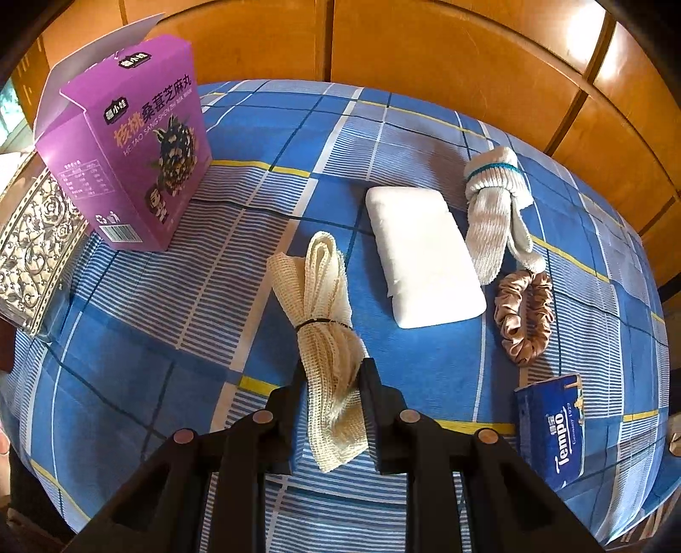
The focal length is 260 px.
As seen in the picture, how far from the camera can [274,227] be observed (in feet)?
0.526

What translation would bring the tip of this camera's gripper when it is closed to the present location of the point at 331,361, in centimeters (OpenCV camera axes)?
(-0.2, -1.1, -3.0)

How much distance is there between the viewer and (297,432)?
72 mm

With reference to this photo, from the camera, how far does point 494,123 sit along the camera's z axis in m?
0.272

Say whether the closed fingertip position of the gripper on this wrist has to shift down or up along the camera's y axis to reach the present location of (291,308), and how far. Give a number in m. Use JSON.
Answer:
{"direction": "up", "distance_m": 0.031}

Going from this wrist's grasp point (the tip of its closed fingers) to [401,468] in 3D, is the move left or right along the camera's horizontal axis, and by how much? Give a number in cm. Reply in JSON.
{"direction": "right", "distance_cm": 1.9}

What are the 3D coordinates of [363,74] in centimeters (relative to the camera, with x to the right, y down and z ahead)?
(4.1, -31.9, 27.1)

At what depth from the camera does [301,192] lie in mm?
174

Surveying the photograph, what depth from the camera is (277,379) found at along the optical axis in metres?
0.123

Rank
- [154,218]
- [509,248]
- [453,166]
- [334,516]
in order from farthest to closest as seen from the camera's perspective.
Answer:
1. [453,166]
2. [509,248]
3. [154,218]
4. [334,516]

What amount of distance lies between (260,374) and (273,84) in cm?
35.9

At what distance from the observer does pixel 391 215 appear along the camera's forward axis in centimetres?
15.0

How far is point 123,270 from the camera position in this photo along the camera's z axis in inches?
5.47

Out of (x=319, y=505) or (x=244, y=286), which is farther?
(x=244, y=286)

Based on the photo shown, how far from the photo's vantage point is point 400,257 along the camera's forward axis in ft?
0.454

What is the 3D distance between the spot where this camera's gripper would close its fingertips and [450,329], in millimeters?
68

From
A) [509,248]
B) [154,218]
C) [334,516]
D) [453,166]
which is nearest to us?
[334,516]

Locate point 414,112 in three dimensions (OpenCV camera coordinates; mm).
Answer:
(94, -219, 243)

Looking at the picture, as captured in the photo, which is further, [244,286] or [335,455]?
[244,286]

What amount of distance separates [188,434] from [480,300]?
153 mm

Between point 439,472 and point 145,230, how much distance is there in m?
0.180

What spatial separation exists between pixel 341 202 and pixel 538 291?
153mm

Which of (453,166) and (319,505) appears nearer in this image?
(319,505)

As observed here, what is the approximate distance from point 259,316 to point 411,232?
3.88 inches

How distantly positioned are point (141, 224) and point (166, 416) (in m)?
0.110

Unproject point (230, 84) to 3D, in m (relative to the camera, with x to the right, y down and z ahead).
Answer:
(-0.156, -0.316, 0.268)

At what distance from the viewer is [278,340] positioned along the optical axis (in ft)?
0.431
